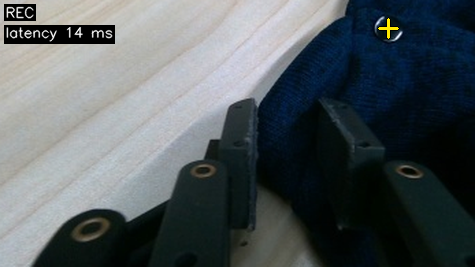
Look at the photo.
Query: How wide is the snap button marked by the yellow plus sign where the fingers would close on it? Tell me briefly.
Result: 1 centimetre or so.
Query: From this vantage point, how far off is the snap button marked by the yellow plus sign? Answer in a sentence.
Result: It's roughly 11 centimetres from the lens.
